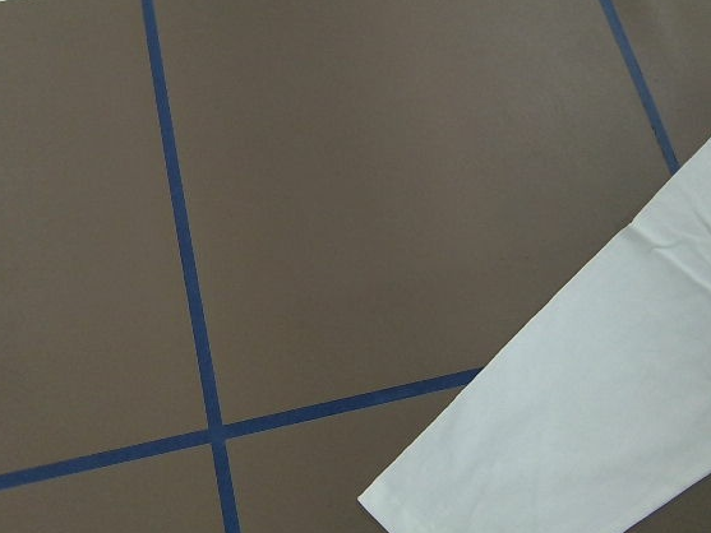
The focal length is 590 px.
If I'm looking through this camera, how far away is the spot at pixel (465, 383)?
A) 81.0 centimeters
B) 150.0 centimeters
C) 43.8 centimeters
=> C
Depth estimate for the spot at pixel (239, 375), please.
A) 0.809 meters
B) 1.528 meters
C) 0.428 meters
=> C
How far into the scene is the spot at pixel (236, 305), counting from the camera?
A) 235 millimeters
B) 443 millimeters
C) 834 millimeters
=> B
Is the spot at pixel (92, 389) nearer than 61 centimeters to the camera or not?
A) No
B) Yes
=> B
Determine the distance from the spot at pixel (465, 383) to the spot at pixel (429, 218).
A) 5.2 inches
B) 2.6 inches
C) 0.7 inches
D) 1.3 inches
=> A
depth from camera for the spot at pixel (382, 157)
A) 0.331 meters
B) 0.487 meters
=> B
